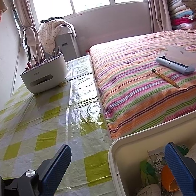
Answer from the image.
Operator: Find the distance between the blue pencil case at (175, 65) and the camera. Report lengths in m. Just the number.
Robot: 0.360
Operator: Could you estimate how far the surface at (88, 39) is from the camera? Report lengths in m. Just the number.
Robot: 2.549
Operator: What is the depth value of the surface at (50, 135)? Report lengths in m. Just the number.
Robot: 0.297
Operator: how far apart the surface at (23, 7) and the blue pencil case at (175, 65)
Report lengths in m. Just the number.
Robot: 1.883
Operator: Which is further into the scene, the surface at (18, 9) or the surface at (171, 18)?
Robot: surface at (171, 18)
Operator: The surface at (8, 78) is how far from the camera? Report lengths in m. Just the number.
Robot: 1.087
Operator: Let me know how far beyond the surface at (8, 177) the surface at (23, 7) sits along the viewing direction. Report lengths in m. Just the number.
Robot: 1.102
